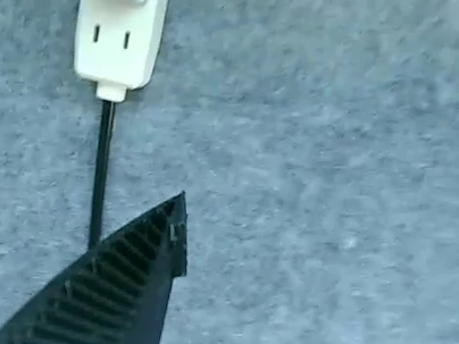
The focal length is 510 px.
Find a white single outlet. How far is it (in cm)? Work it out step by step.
Pixel: (116, 38)
Endpoints: (77, 20), (162, 34)
Apparent span = sqrt((162 - 77)^2 + (34 - 20)^2) = 86 px
Actual span: about 3.2 cm
Depth = focal length * actual span / apparent span = 510 * 3.2 / 86 = 19.0 cm
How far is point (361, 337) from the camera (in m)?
0.22
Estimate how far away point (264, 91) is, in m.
0.21
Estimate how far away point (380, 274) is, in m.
0.22
